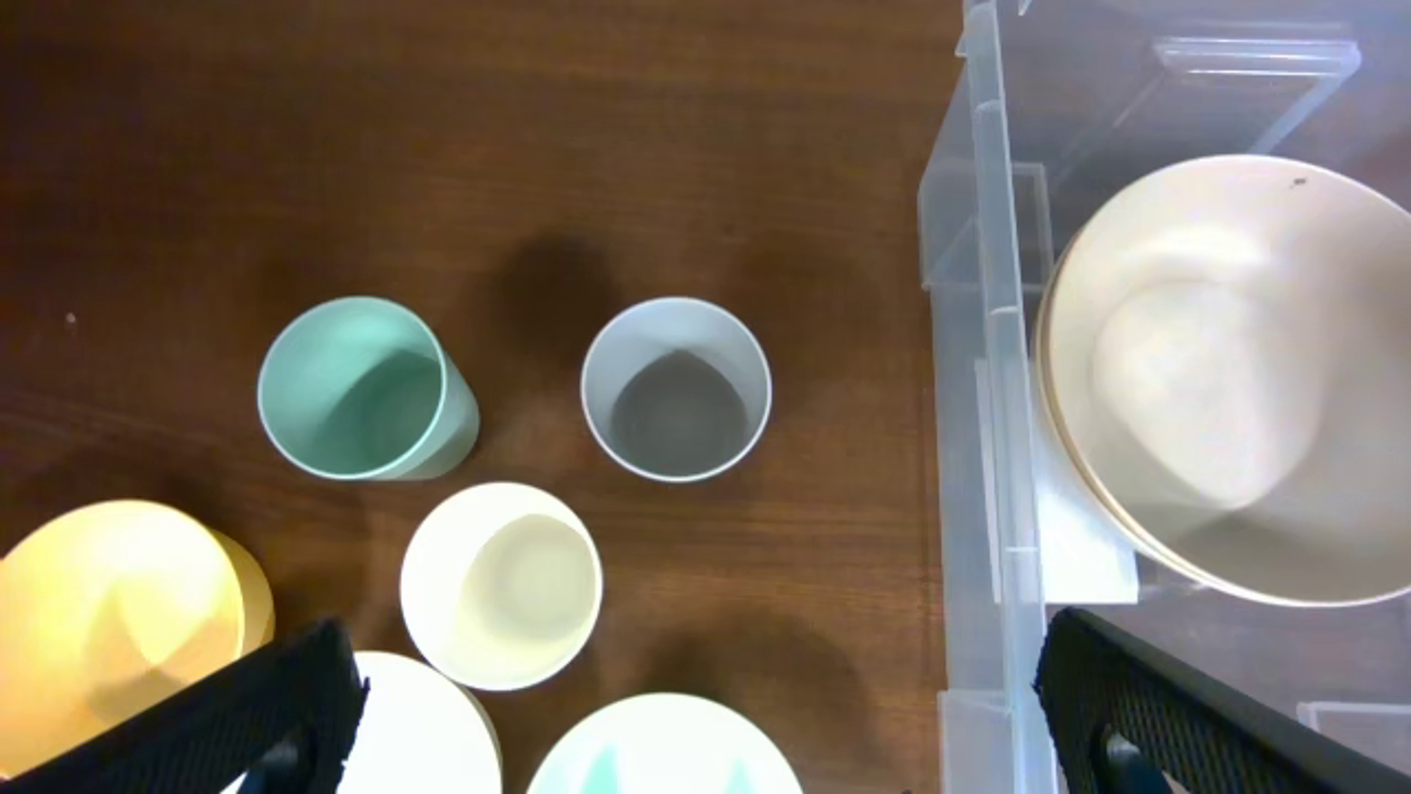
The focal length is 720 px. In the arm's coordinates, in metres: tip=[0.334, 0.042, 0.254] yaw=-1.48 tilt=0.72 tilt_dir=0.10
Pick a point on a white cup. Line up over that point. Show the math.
White cup: pixel (677, 387)
Where the gripper would land: (708, 608)
Error right in the image ≈ -0.017 m
Error up in the image ≈ 0.112 m
Image right, in the arm's axes = (cos(yaw), sin(yaw)) = (cos(-1.48), sin(-1.48)) = (0.091, -0.996)
Image up, in the arm's axes = (-sin(yaw), cos(yaw)) = (0.996, 0.091)
Move = error right * image right + error up * image up = -0.017 * (0.091, -0.996) + 0.112 * (0.996, 0.091) = (0.110, 0.027) m
Target = tip + move = (0.334, 0.042) + (0.110, 0.027) = (0.444, 0.069) m
Length of the move = sqrt(0.110^2 + 0.027^2) = 0.113 m
Lined up before the move (within 0.02 m)? 0.113 >= 0.02, so no
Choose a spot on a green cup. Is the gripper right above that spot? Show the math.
Green cup: pixel (369, 411)
Where the gripper would land: (708, 608)
Error right in the image ≈ -0.173 m
Error up in the image ≈ 0.095 m
Image right, in the arm's axes = (cos(yaw), sin(yaw)) = (cos(-1.48), sin(-1.48)) = (0.091, -0.996)
Image up, in the arm's axes = (-sin(yaw), cos(yaw)) = (0.996, 0.091)
Move = error right * image right + error up * image up = -0.173 * (0.091, -0.996) + 0.095 * (0.996, 0.091) = (0.079, 0.181) m
Target = tip + move = (0.334, 0.042) + (0.079, 0.181) = (0.413, 0.223) m
Length of the move = sqrt(0.079^2 + 0.181^2) = 0.197 m
Lined up (within 0.02 m)? 0.197 >= 0.02, so no
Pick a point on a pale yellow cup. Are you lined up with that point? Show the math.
Pale yellow cup: pixel (135, 592)
Where the gripper would land: (708, 608)
Error right in the image ≈ -0.281 m
Error up in the image ≈ 0.005 m
Image right, in the arm's axes = (cos(yaw), sin(yaw)) = (cos(-1.48), sin(-1.48)) = (0.091, -0.996)
Image up, in the arm's axes = (-sin(yaw), cos(yaw)) = (0.996, 0.091)
Move = error right * image right + error up * image up = -0.281 * (0.091, -0.996) + 0.005 * (0.996, 0.091) = (-0.021, 0.280) m
Target = tip + move = (0.334, 0.042) + (-0.021, 0.280) = (0.313, 0.322) m
Length of the move = sqrt((-0.021)^2 + 0.280^2) = 0.281 m
Lined up (within 0.02 m)? 0.281 >= 0.02, so no
